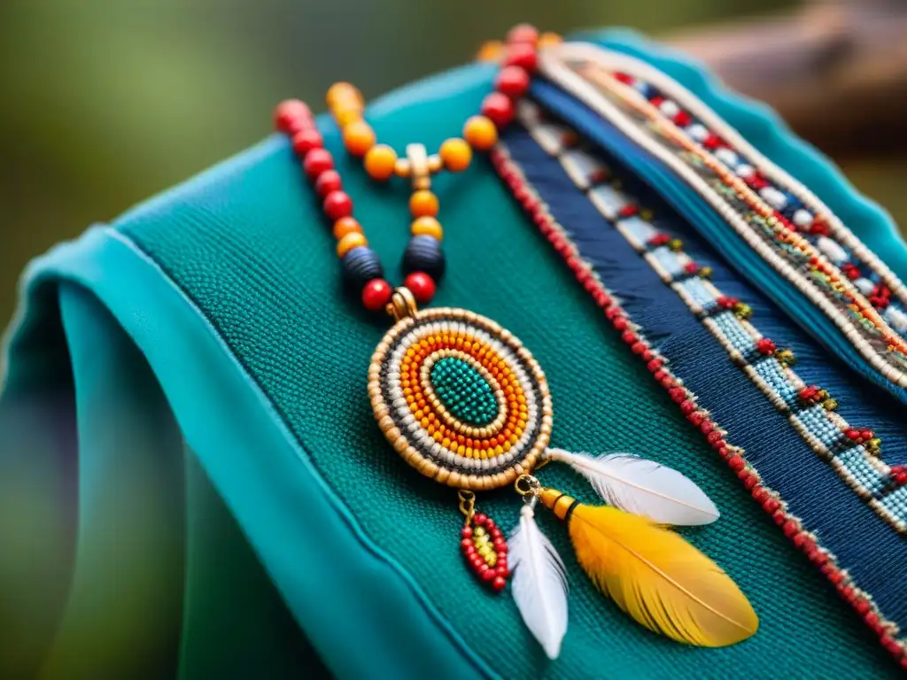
I'd like the distance from the camera to the white feather at (642, 487). (Unit: cm) Digits only. Answer: 32.2
Tell me the distance between the yellow feather at (655, 575) and the small beaded charm at (484, 544). (Unit: cm) Digits only. Answer: 4.4
Compute the depth of the yellow feather at (655, 575) in camera coordinates. (Unit: cm) Digits only. Answer: 31.2
Tell me the distance from the viewpoint to the round beaded pendant. (Unit: cm) Digits only. Answer: 32.0
Estimate the camera's range to the small beaded charm. (Unit: cm) Digits only. Answer: 31.1
Range to the beaded necklace, in cm? Digits only. Answer: 32.7
Report the depth value at the spot at (356, 134). (Unit: cm) Digits only. Answer: 37.3
What is the direct line distance between the beaded necklace at (506, 401) and the spot at (160, 280), in cm? Digits only. Answer: 9.8
